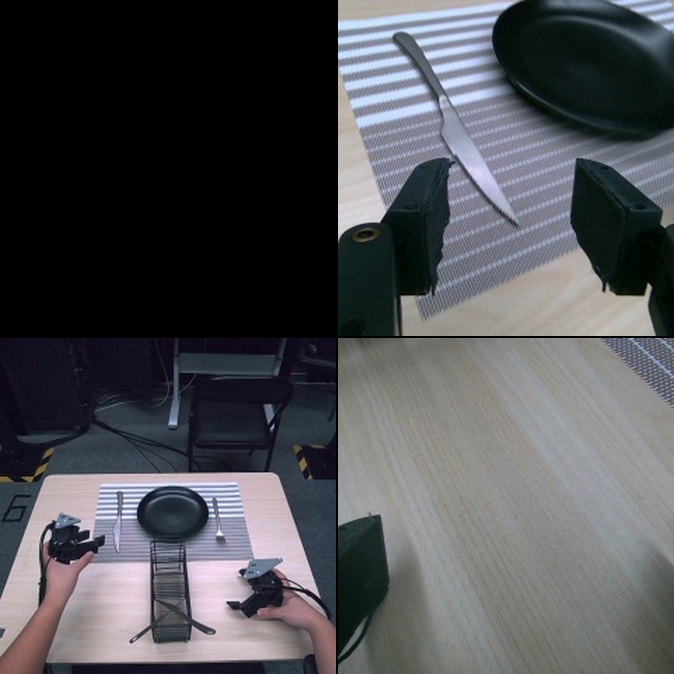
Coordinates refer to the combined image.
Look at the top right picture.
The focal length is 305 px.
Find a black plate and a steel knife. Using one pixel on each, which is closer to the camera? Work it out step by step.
Black plate: pixel (601, 59), depth ≈ 32.0 cm
Steel knife: pixel (460, 140), depth ≈ 24.5 cm
Comparison: 24.5 < 32.0
Closer to the camera: steel knife
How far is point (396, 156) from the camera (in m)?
0.23
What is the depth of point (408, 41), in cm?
30.4
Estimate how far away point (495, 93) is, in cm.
28.3
